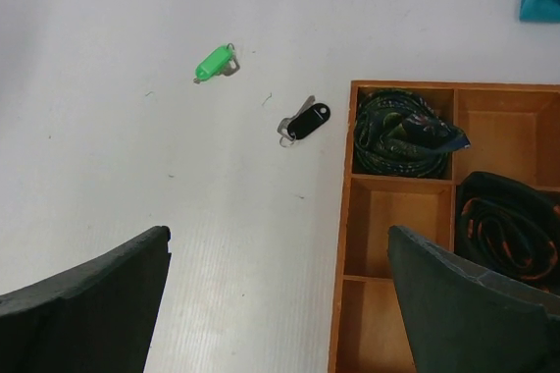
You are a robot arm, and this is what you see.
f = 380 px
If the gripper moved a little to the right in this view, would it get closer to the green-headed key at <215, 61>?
no
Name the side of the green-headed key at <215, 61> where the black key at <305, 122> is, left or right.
right
